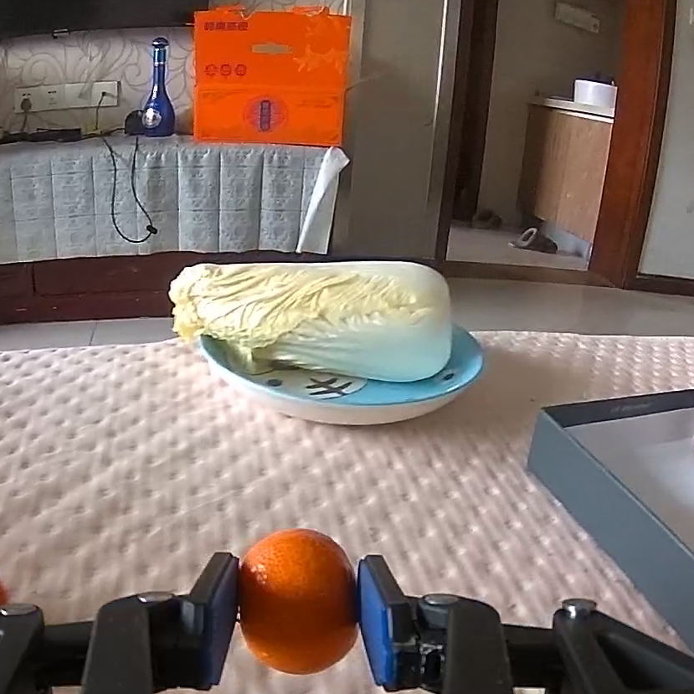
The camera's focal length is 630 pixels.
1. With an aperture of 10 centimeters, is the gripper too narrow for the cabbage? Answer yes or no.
No.
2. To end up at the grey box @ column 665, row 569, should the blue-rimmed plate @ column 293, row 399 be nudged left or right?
Right.
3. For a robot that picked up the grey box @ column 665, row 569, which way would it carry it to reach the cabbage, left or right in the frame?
Left.
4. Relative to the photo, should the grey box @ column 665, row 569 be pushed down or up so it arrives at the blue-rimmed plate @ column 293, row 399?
Up.
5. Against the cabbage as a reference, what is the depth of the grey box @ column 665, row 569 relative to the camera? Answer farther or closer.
Closer.
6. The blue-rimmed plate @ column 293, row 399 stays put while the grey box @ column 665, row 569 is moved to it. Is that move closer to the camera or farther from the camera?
Farther.
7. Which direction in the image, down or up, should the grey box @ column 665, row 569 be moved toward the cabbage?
Up.
